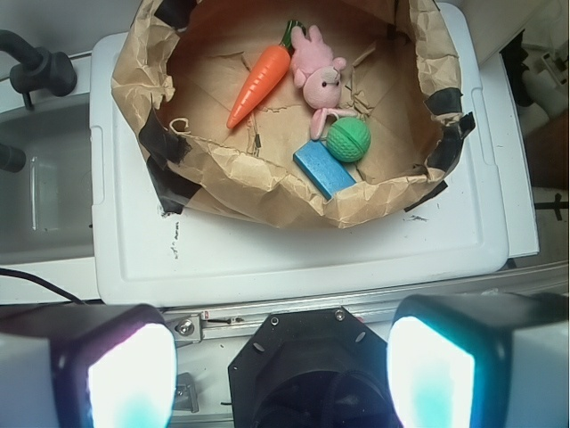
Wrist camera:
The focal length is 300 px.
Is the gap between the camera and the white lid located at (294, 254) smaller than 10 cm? no
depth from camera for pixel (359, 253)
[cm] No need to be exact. 28 cm
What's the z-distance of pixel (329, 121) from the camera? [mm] 280 mm
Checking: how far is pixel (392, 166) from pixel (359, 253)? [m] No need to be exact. 0.09 m
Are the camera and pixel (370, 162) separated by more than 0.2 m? yes
